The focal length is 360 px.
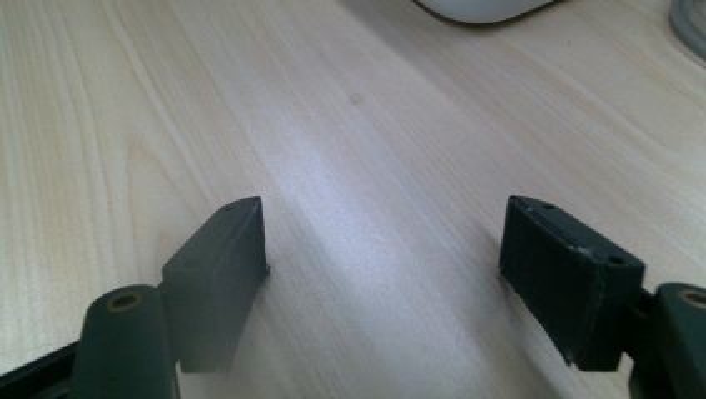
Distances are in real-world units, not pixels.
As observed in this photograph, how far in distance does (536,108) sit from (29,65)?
0.209m

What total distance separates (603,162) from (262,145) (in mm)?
119

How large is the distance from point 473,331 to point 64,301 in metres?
0.114

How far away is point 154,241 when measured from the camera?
0.111 metres

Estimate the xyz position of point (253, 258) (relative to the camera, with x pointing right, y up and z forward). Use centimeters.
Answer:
(-2.3, -1.4, 8.3)

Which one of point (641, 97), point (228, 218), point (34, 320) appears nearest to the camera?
point (228, 218)

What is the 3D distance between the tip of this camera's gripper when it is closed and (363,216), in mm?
6

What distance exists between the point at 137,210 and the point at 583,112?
0.530ft

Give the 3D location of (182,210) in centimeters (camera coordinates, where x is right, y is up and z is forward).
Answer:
(-5.5, -0.4, 11.6)

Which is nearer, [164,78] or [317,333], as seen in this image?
[317,333]

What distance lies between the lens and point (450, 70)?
0.482 ft

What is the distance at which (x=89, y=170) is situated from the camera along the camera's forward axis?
0.125 metres

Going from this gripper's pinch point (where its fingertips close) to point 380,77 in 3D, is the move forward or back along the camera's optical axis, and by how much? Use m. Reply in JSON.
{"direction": "forward", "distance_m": 0.033}

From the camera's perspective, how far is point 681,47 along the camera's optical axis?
0.498 feet

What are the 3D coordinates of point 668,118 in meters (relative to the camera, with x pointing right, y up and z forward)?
(0.117, 0.030, 0.133)

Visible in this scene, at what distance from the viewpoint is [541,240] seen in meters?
0.074

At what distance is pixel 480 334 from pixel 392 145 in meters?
0.067

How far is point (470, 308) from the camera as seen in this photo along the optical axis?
0.326 ft

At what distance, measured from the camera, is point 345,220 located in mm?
114

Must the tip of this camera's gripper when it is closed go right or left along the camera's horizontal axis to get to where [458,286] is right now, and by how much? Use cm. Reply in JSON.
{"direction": "right", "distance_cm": 2.1}

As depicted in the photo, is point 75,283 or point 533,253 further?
point 75,283

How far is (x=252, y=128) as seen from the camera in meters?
0.133

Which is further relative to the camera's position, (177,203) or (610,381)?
(177,203)

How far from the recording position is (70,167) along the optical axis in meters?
0.126

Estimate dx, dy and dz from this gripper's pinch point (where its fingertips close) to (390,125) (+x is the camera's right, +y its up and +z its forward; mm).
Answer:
(5, 34, 21)

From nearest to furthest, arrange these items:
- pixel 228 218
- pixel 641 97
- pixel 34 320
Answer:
pixel 228 218 → pixel 34 320 → pixel 641 97

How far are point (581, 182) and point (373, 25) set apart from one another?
0.108 meters
